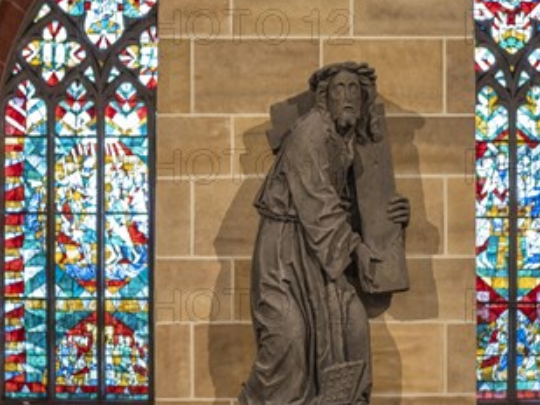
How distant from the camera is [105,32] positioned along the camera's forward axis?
19.6 metres

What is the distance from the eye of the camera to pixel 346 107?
899 centimetres

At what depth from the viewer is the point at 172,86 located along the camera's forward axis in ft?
32.1

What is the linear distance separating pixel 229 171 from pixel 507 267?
385 inches

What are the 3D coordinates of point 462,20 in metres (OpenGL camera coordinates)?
(0.88, 0.83, -9.81)

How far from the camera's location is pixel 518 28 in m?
19.5

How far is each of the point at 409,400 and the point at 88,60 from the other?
413 inches

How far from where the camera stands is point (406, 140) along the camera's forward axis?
972cm

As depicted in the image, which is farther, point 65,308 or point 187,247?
point 65,308

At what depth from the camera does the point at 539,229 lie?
63.1 feet

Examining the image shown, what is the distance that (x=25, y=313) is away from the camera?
19.2 meters

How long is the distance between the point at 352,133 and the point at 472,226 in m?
0.86

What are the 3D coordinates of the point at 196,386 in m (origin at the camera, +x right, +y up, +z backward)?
(-0.33, -0.82, -9.61)

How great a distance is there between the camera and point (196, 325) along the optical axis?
964 cm

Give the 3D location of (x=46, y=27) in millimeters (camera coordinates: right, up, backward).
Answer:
(-2035, 1598, -19592)

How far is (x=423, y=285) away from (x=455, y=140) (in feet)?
2.22

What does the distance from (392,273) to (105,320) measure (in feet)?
33.4

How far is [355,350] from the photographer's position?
8923mm

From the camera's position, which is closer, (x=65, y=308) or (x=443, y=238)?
(x=443, y=238)

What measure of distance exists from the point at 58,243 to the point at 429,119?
32.6ft

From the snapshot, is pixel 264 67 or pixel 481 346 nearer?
pixel 264 67
